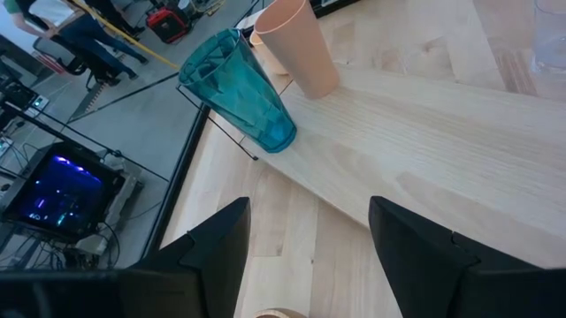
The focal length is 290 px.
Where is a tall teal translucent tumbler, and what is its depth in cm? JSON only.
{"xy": [223, 76], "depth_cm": 29.8}
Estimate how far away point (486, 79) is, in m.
0.35
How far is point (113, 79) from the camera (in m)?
4.00
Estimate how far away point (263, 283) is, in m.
0.36
